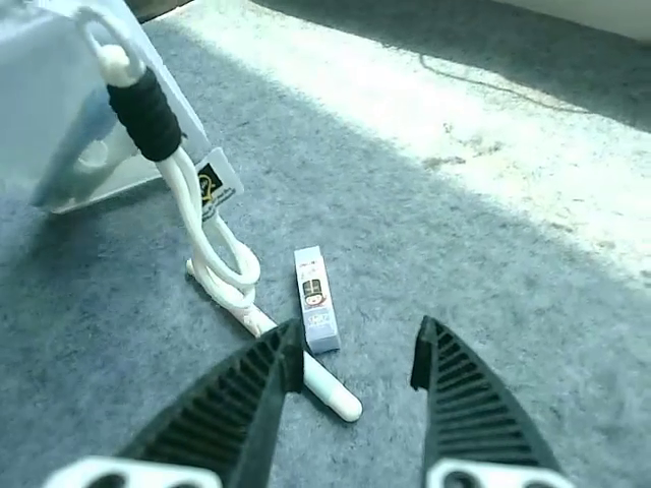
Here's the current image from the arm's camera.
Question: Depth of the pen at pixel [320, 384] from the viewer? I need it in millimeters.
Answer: Approx. 230mm.

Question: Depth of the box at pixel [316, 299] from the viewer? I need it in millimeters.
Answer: Approx. 255mm.

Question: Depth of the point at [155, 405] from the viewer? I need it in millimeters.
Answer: Approx. 245mm.

